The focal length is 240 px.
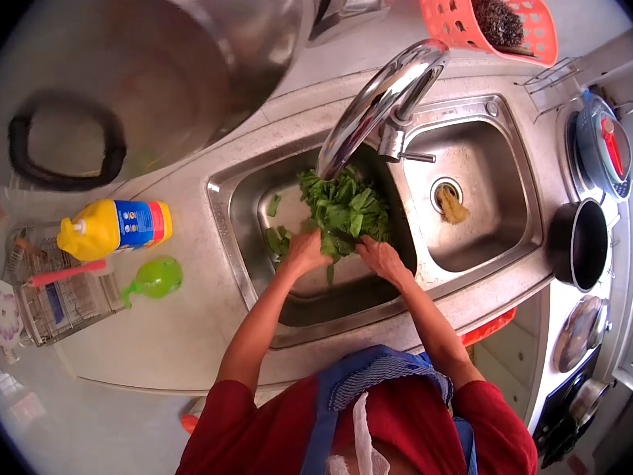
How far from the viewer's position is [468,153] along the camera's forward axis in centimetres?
58.8

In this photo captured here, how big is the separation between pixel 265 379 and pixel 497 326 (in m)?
0.678

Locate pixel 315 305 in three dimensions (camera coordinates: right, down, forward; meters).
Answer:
(-0.003, 0.164, 0.575)

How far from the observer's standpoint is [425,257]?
19.08 inches

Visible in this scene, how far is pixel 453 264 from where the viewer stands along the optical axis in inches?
24.37

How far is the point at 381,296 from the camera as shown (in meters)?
0.565

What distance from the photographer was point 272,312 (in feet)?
1.319

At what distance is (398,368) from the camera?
247mm

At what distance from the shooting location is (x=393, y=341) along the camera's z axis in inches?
18.04

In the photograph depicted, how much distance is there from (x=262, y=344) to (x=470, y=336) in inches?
23.62

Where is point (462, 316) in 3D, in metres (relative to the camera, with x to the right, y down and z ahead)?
(0.323, 0.178, 0.451)

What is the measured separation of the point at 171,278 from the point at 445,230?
2.342ft

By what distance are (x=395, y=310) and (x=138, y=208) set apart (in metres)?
0.558

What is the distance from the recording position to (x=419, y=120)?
0.447m

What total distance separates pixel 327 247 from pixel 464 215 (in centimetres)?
41.3

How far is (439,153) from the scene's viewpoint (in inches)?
24.10

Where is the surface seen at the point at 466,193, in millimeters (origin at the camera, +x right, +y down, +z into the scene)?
(444, -129, 616)

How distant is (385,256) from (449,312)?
0.662ft
